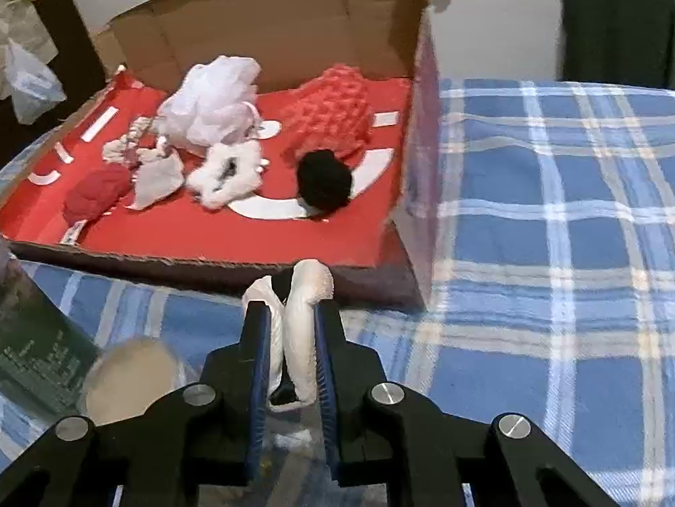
With x increasing rightward in the image, would sorting the list [the black pompom, the white fluffy puff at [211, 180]] by descending x leave it unchanged?

Yes

I want a half-size crop that includes the white fluffy puff. Which half do I discard, left or right?

Right

